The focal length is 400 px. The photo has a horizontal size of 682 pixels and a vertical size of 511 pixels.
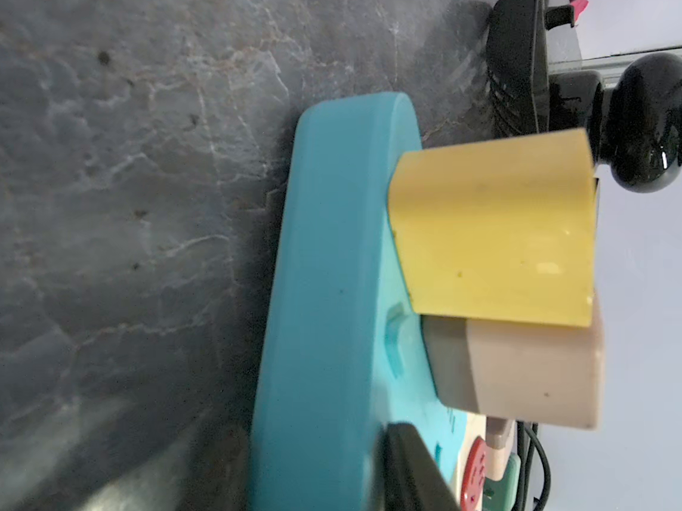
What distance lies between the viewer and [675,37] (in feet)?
1.921

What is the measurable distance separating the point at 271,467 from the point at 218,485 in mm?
11

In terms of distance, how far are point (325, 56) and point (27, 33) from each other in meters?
0.086

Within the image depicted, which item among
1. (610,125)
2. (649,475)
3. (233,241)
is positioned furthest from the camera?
(649,475)

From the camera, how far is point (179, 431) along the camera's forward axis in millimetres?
100

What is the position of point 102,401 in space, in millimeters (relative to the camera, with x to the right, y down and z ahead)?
(-50, 29, 83)

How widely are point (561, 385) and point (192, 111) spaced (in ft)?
0.371

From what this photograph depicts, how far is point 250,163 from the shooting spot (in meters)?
0.107

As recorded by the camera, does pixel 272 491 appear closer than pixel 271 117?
Yes

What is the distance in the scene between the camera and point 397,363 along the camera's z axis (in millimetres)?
95

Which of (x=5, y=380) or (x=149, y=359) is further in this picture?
(x=149, y=359)

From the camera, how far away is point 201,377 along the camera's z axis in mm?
104

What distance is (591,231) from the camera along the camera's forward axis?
0.263ft

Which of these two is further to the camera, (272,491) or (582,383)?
(582,383)

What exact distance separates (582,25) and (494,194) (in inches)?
25.86

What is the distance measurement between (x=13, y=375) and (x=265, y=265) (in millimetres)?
64

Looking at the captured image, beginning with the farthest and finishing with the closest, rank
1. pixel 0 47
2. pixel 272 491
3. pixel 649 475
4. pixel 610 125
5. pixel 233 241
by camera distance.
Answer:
pixel 649 475 > pixel 610 125 > pixel 233 241 > pixel 272 491 > pixel 0 47

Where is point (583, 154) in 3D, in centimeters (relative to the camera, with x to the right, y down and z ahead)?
(4.6, -1.9, 8.1)

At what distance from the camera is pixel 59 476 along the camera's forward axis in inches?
3.07

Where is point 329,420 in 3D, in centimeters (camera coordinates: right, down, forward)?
(-0.3, 3.0, 8.2)

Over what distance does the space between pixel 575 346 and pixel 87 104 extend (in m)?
0.118

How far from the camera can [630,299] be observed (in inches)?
26.53

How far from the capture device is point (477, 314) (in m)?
0.103
